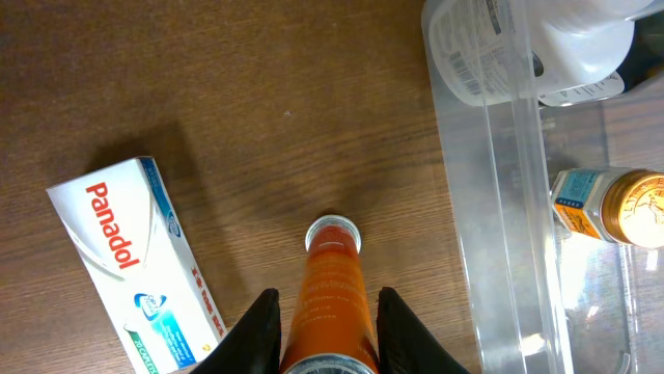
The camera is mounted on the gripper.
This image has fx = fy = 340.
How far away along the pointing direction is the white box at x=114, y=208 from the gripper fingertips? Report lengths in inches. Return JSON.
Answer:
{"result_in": 3.4}
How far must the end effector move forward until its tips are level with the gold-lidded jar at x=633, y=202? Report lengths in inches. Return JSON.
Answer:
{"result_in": 3.1}
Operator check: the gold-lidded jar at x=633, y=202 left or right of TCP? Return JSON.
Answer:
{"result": "right"}
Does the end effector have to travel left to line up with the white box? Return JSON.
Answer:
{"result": true}
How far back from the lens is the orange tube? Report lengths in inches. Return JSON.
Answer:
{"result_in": 3.2}
